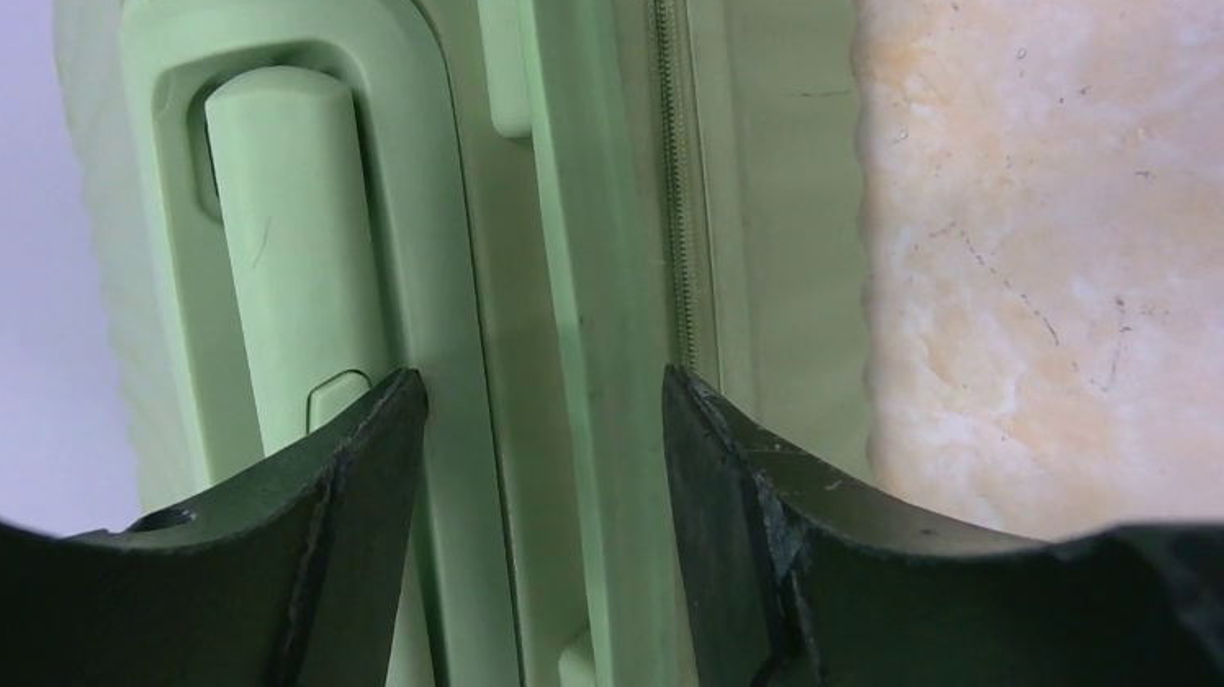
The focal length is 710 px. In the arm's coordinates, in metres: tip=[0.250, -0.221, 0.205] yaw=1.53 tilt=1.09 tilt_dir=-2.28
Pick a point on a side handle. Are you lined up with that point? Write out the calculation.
Side handle: at (567, 228)
Going straight down, the gripper lands at: (593, 372)
Gap right in the picture: about -0.006 m
Gap up in the picture: about 0.032 m
Picture right, in the arm's axes = (cos(yaw), sin(yaw)) = (cos(1.53), sin(1.53)) = (0.041, 0.999)
Picture up, in the arm's axes = (-sin(yaw), cos(yaw)) = (-0.999, 0.041)
Move = gap right * picture right + gap up * picture up = -0.006 * (0.041, 0.999) + 0.032 * (-0.999, 0.041) = (-0.032, -0.005) m
New position = tip + move = (0.250, -0.221) + (-0.032, -0.005) = (0.218, -0.226) m
Length of the move = sqrt((-0.032)^2 + (-0.005)^2) = 0.032 m
Lined up (within 0.02 m)? 0.032 >= 0.02, so no
